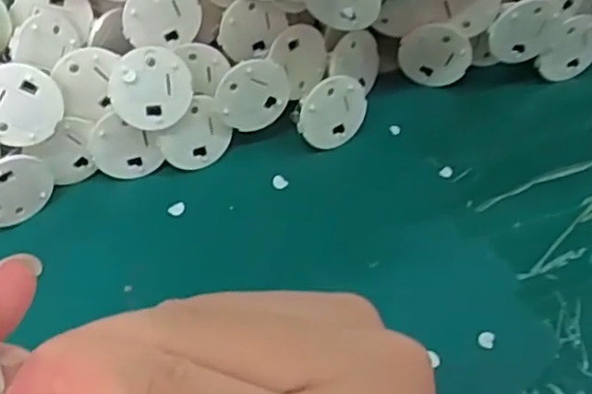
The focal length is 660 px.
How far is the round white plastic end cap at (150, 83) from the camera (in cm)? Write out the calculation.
Edges: (108, 91), (193, 91)
True span ≈ 4.1 cm
Apparent span = 193 - 108 = 85 px
Depth = focal length * true span / apparent span = 660 * 4.1 / 85 = 31.8 cm
